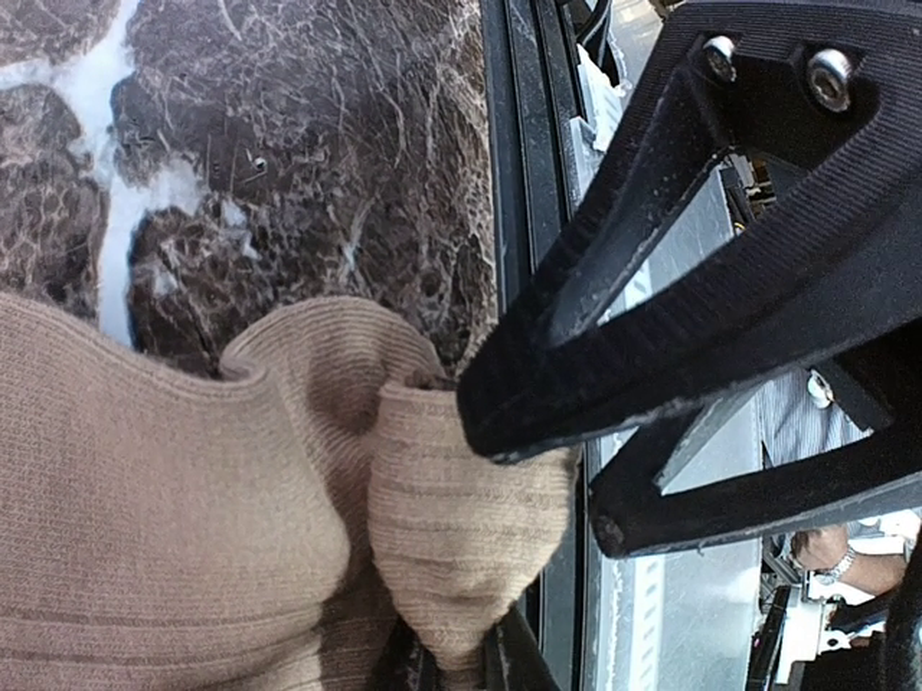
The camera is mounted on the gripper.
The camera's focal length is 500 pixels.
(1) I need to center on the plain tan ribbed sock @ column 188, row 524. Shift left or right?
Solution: I'd say left.
